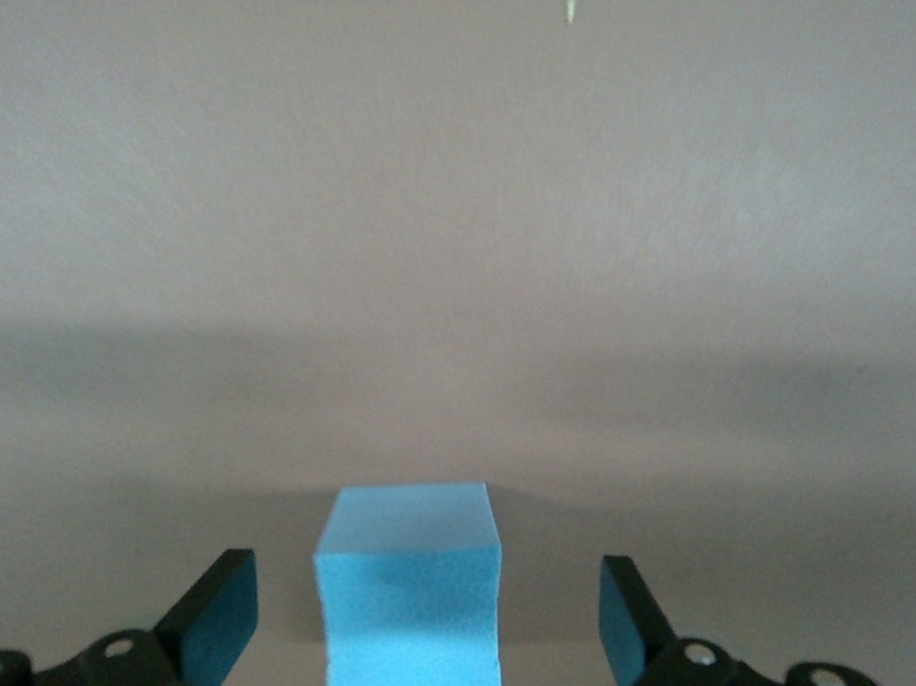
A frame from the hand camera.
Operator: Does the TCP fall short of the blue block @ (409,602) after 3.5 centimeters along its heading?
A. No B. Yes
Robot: A. No
